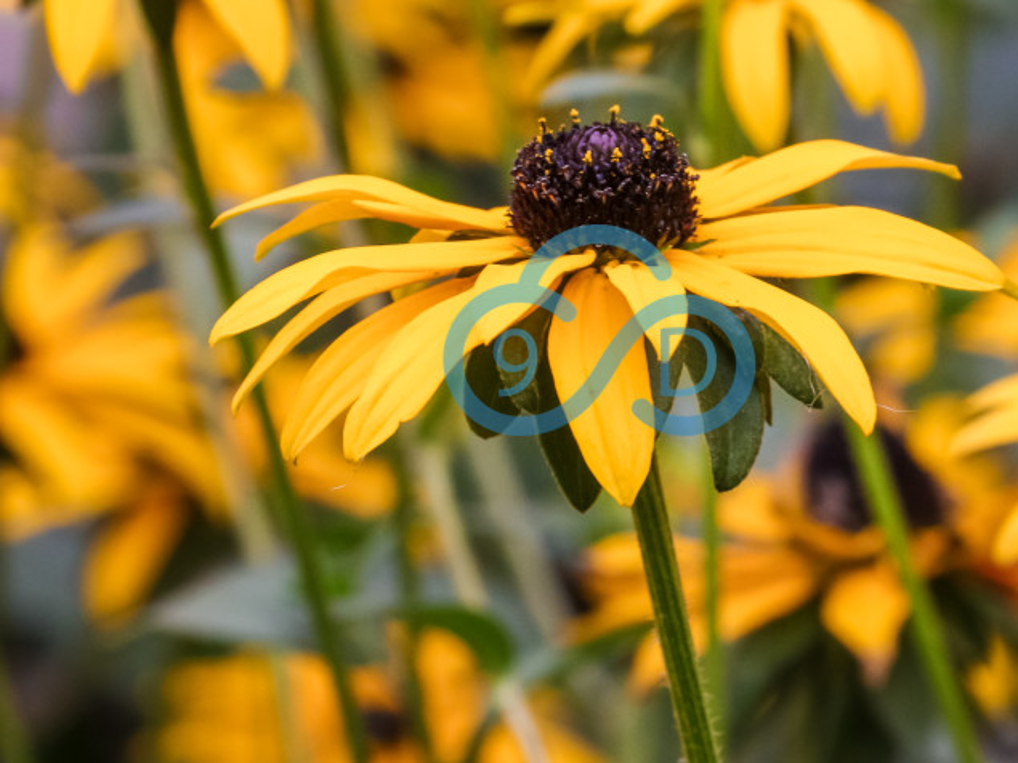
Q1. Checking: how far is the rudbeckia flower at (589, 279) from my camera right now? Round it.
A1. approx. 21 centimetres

Q2. Is the dark disc floret at (603, 181)'s width under 4 centimetres?
A2. yep

Q3. Okay, and how long is the rudbeckia flower at (589, 279)? Round it.
A3. approx. 6 centimetres

Q4. For this image, determine the depth of the dark disc floret at (603, 181). Round it.
A4. approx. 22 centimetres

